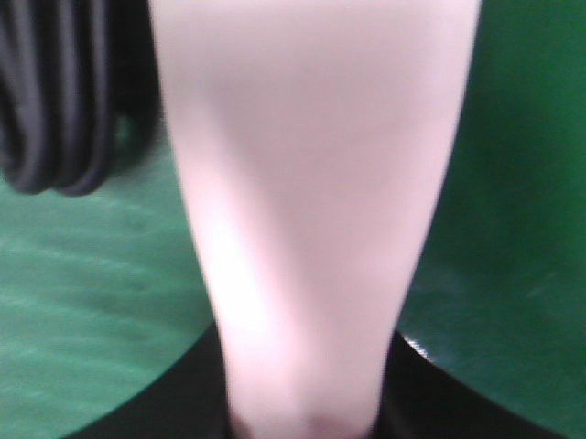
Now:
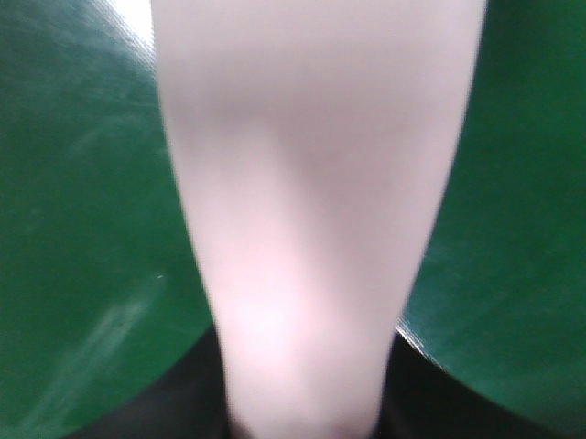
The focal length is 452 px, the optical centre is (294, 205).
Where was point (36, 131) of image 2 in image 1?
[548, 186]
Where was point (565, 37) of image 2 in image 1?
out of view
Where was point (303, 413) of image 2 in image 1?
moved
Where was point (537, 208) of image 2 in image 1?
out of view
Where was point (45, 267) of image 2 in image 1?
[492, 317]
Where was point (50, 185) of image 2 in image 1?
[537, 238]
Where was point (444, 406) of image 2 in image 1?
on the gripper
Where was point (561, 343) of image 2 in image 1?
out of view
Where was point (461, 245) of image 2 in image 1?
out of view
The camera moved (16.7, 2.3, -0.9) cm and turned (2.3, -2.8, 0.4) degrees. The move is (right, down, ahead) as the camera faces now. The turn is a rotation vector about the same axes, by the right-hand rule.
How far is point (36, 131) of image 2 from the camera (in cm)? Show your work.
In image 1: (548, 186)
Lens distortion: small
Without the rotation = (548, 186) rotated by (-2.3, 2.8, -0.4) degrees = (578, 202)
Shift in x = 578 - 36 = 542 px
Pixels from centre = 578 - 294 = 284 px
Depth = (focal length * move right - pixels from centre * move ahead) / shift = (452 * 16.7 - 284 * (-0.9)) / 542 = (7548.4 - (-255.6)) / 542 = 7804 / 542 = 14.4 cm
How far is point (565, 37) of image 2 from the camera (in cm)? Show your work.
In image 1: out of view, so can't triangulate
Depth by eye ≈ 13.1 cm
